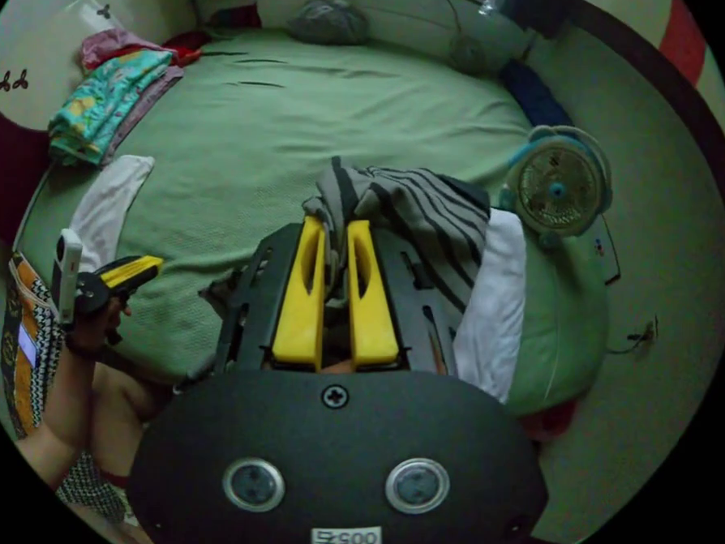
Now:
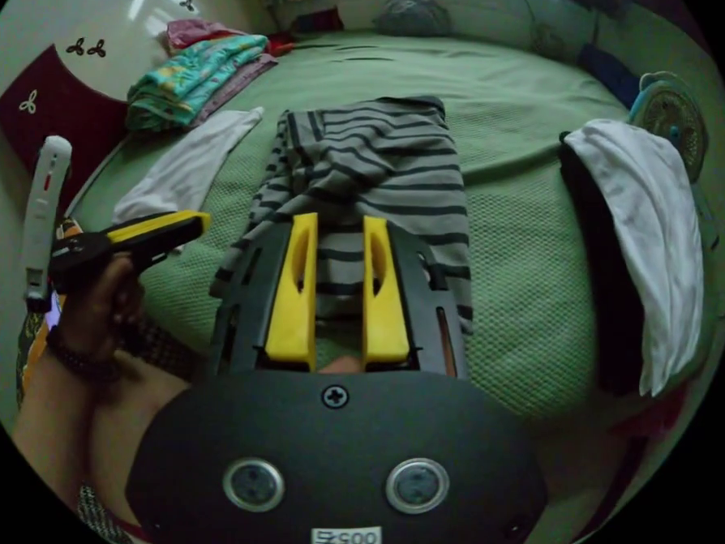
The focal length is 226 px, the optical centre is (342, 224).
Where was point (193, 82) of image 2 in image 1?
[99, 121]
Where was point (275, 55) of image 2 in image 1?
[182, 65]
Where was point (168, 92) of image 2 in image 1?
[78, 135]
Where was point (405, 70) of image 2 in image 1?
[285, 105]
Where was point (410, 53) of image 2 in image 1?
[305, 75]
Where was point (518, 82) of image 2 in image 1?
[400, 115]
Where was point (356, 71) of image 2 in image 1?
[241, 106]
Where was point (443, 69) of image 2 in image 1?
[325, 101]
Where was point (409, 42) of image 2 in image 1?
[314, 54]
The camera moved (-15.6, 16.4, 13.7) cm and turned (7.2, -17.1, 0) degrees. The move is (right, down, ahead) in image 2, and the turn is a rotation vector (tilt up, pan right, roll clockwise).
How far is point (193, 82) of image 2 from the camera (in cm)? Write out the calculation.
Match in image 1: (99, 121)
Lens distortion: too large to triangulate
Depth ≈ 49.4 cm
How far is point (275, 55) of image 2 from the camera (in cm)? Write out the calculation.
Match in image 1: (182, 65)
Lens distortion: too large to triangulate
Depth ≈ 86.3 cm
